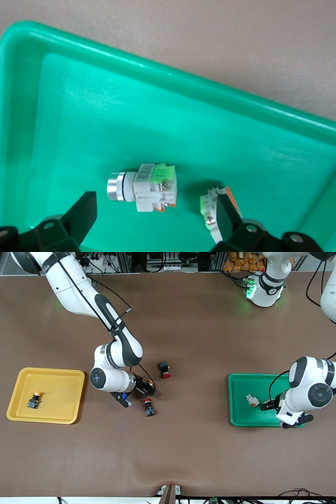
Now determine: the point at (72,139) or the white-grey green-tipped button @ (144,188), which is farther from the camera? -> the point at (72,139)
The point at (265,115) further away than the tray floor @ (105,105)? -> no
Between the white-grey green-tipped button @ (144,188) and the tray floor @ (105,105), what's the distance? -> 0.083 metres
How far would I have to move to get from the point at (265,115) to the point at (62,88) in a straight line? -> 0.180 metres
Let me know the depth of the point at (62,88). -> 0.187 metres
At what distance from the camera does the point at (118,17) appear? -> 0.167 metres
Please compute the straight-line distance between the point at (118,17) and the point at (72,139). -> 0.122 metres
